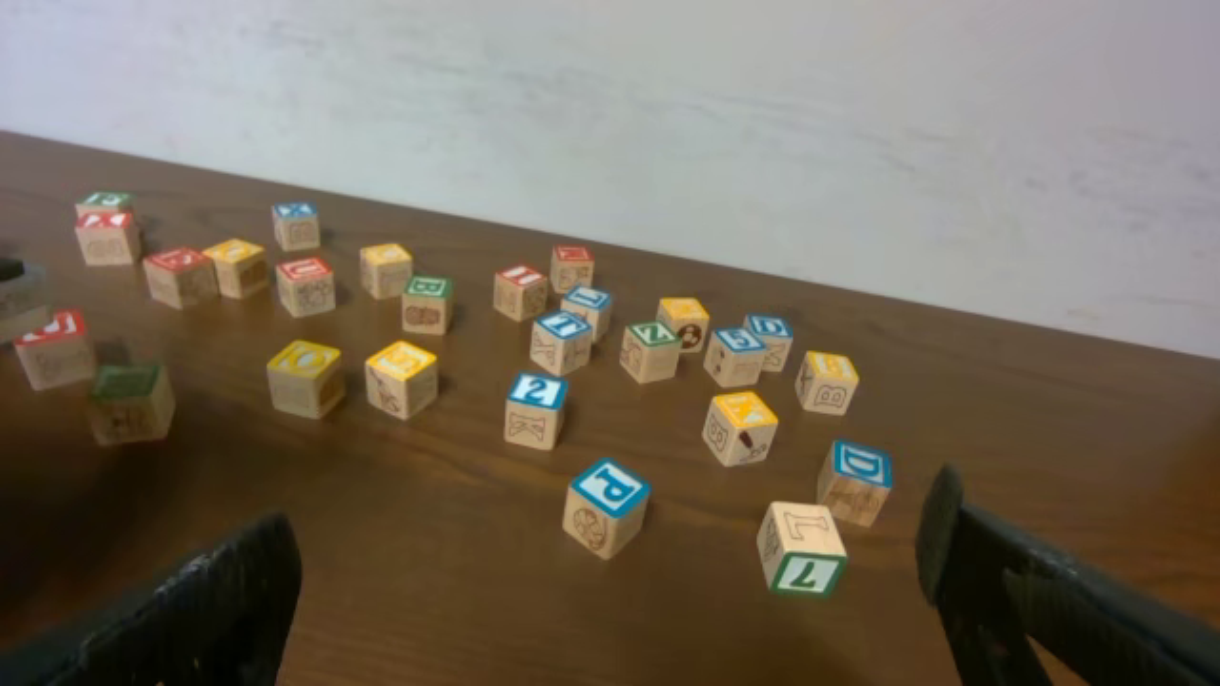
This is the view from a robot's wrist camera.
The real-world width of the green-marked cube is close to 4.2cm.
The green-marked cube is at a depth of 28.3cm.
